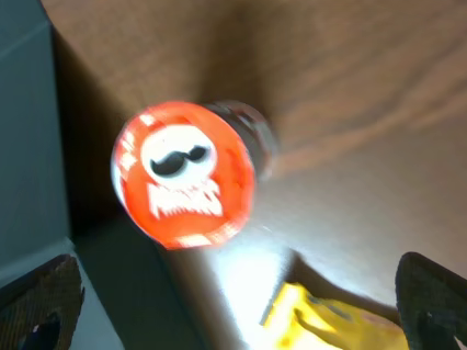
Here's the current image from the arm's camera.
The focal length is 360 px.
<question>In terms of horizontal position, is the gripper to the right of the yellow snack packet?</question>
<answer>Nope.</answer>
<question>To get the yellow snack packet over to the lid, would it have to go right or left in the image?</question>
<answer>Left.</answer>
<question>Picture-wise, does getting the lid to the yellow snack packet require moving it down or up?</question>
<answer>Down.</answer>
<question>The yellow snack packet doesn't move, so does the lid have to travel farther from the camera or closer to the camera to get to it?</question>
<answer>Farther.</answer>
